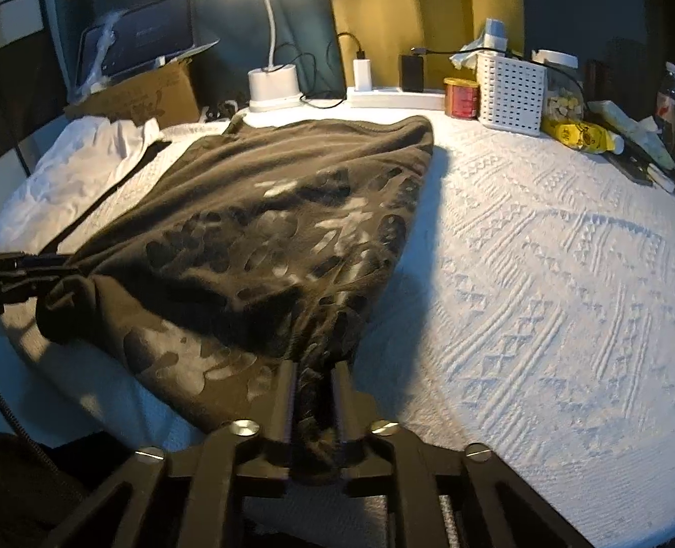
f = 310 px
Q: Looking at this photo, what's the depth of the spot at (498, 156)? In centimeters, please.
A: 30.3
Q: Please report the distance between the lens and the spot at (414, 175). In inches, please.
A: 8.6
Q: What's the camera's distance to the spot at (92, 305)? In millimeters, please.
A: 138
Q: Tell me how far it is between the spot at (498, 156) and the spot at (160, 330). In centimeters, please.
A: 35.8
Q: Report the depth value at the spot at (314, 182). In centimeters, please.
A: 19.8
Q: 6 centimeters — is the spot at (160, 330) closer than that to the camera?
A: no
